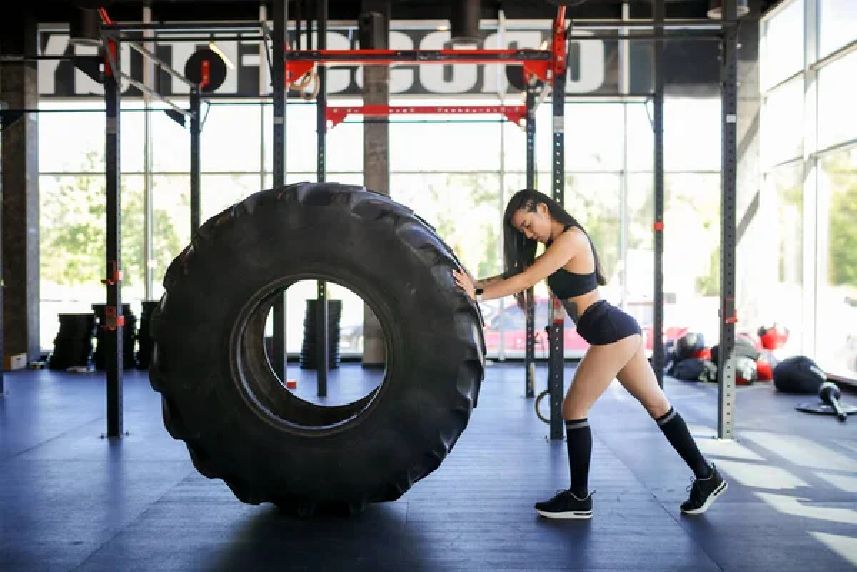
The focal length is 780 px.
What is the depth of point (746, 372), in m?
8.062
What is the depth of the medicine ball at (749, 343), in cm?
875.8
